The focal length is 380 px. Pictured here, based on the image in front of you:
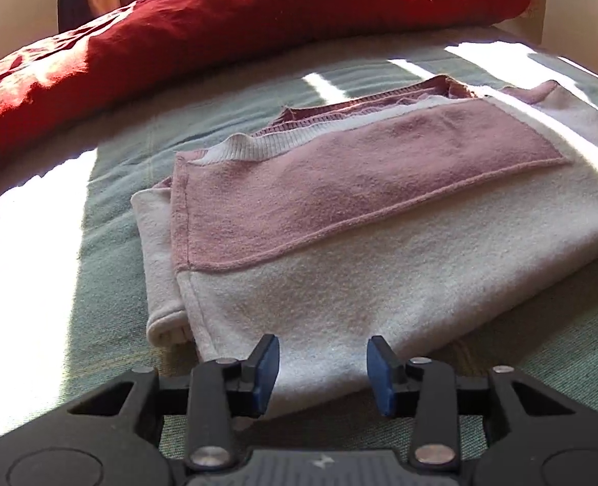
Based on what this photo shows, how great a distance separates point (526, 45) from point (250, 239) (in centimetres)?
69.9

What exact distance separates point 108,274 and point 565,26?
1966mm

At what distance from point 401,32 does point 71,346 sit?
703 mm

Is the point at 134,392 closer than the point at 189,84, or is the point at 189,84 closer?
the point at 134,392

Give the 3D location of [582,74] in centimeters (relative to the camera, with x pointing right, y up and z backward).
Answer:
(47.8, 29.6, -47.0)

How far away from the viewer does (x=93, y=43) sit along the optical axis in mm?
496

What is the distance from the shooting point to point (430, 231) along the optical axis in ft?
0.722

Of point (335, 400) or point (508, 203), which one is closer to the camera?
point (335, 400)

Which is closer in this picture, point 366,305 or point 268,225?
point 366,305

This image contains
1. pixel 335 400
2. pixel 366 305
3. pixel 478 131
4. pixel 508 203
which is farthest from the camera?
pixel 478 131

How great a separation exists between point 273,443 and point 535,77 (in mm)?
575

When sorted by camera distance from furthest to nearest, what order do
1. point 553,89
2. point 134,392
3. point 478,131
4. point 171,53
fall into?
point 171,53 → point 553,89 → point 478,131 → point 134,392

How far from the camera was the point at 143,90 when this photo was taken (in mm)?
521

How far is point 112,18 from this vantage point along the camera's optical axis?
723 millimetres

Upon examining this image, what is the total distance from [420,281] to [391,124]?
167 millimetres

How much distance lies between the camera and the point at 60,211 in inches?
13.55

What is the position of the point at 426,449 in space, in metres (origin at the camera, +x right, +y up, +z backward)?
(0.024, -0.039, -0.061)

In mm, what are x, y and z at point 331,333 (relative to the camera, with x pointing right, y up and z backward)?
(16, -45, -187)

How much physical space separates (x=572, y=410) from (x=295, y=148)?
284 millimetres

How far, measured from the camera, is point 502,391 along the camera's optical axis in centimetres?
7.7

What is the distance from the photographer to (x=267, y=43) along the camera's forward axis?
21.79 inches

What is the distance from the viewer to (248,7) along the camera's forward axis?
1.694ft

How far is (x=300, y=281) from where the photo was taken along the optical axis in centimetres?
21.0
